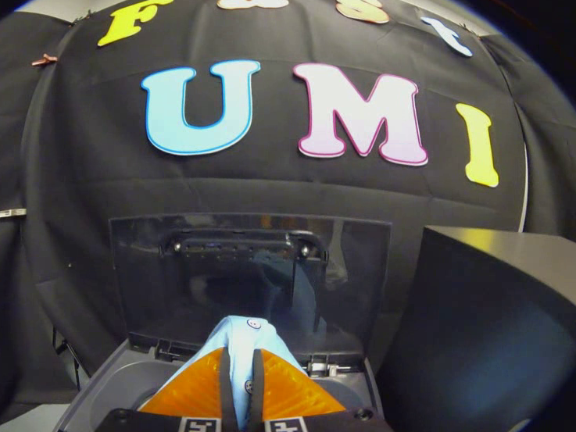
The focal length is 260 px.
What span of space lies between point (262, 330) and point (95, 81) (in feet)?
3.083

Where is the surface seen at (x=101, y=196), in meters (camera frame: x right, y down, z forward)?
(-0.517, -0.083, 0.587)

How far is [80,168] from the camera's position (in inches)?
22.50

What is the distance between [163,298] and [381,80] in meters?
0.786

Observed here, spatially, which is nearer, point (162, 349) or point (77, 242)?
point (162, 349)

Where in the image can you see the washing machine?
[106,394]

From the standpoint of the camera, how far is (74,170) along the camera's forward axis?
0.571 meters

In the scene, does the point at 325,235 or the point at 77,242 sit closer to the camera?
the point at 325,235

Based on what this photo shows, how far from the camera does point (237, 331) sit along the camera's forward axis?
0.133 meters

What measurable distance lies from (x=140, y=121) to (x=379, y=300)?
2.366 feet

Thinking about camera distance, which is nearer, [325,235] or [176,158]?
[325,235]

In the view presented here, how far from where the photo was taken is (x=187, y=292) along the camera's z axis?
1.006ft

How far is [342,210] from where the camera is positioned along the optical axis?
0.629m

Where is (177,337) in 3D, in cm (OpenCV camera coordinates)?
(-16.2, 20.9, 31.7)

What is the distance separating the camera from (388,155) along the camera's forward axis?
0.620m

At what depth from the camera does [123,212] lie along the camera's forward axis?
1.958 feet

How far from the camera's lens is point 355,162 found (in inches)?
24.36

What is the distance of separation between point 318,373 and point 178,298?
0.239m
